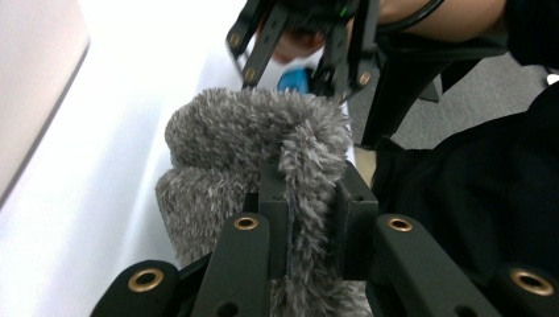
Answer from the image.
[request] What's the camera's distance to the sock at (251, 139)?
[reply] 11.6 centimetres from the camera.
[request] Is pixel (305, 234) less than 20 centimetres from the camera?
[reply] yes
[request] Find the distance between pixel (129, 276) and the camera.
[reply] Its depth is about 5.7 centimetres.
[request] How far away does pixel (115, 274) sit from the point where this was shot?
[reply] The camera is 20.3 centimetres from pixel (115, 274).
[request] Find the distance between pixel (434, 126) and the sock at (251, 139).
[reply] It's about 139.2 centimetres.
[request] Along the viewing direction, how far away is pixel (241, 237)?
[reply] Roughly 6.7 centimetres from the viewpoint.
